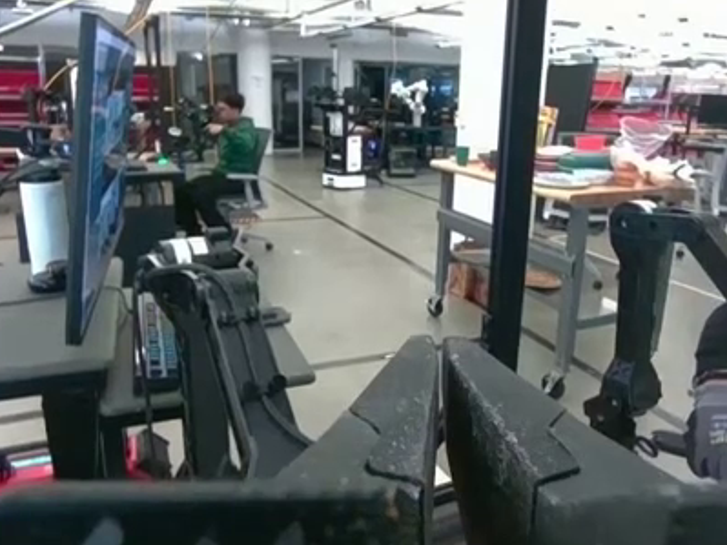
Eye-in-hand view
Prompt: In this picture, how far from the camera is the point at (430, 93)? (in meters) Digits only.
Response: 5.24

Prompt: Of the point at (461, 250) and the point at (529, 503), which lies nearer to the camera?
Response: point at (529, 503)

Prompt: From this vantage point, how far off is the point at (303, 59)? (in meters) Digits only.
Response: 5.13

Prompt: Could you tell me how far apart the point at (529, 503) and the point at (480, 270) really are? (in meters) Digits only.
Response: 3.74

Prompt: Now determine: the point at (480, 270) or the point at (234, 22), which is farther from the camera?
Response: point at (234, 22)

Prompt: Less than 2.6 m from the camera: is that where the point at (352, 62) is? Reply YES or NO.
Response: NO

